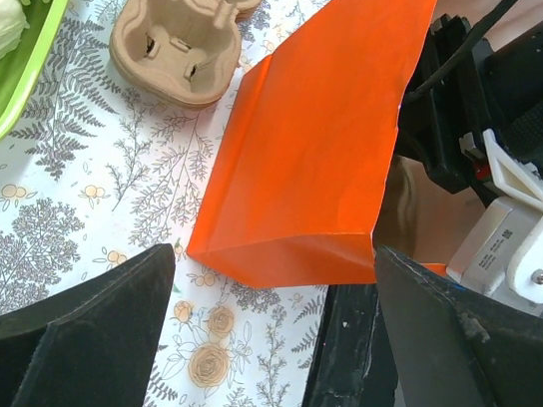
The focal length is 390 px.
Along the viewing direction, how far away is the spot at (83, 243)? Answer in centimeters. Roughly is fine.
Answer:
33 centimeters
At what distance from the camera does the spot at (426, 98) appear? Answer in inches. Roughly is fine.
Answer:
8 inches
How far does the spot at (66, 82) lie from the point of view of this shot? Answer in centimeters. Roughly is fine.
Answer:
35 centimeters
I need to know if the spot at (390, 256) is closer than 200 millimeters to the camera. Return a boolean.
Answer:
true
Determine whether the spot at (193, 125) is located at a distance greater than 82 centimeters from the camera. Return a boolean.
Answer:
false
